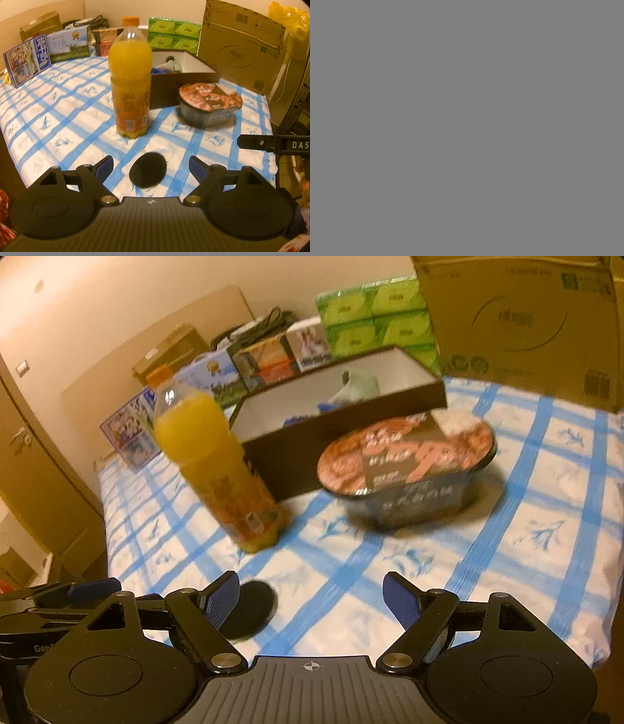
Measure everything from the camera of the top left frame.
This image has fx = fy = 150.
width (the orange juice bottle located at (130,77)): 81 millimeters
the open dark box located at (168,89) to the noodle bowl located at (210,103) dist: 127 millimeters
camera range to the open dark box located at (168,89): 402 millimeters
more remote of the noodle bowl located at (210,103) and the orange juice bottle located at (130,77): the noodle bowl
